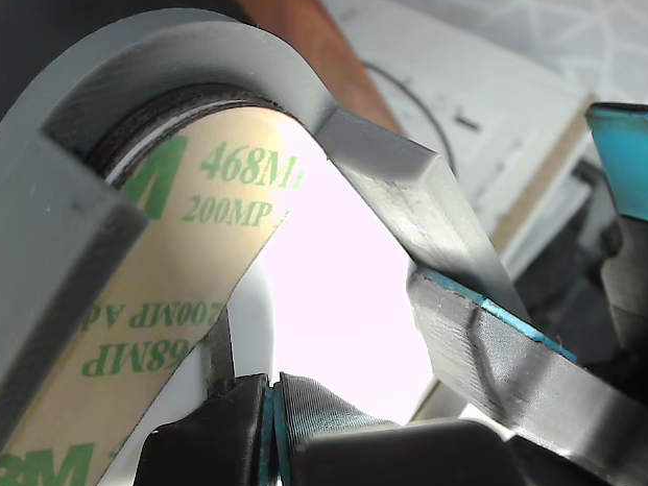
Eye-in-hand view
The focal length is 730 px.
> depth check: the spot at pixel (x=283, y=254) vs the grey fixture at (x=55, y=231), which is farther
the spot at pixel (x=283, y=254)
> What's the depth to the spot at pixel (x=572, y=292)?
about 203.5cm
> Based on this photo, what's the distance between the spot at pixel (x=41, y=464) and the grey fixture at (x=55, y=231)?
about 4.4cm
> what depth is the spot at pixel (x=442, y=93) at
about 169.9cm
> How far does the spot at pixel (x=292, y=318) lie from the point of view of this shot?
about 12.7cm
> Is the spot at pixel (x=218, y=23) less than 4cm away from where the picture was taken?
no
